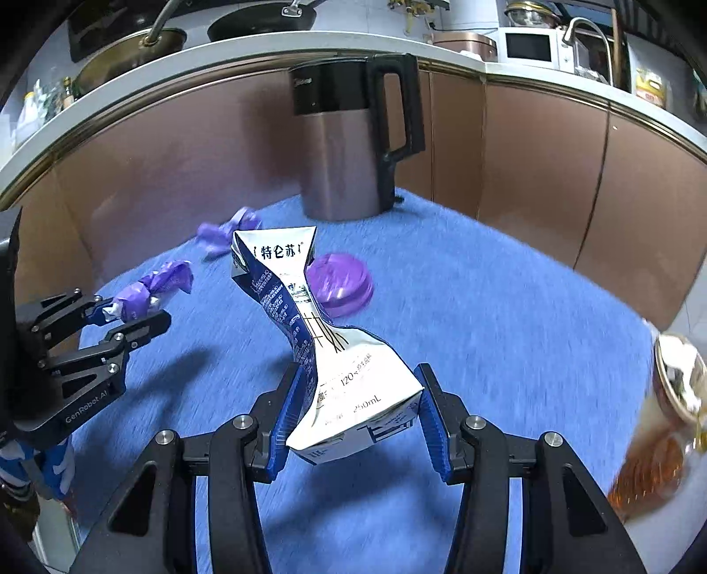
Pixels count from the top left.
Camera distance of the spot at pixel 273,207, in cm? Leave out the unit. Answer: 45.7
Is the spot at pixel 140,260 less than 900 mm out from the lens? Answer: yes
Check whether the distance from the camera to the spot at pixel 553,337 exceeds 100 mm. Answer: yes
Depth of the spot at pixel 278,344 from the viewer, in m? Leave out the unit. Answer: 0.218
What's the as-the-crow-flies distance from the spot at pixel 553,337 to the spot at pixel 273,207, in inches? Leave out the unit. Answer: 18.2
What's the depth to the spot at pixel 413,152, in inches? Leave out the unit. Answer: 12.3
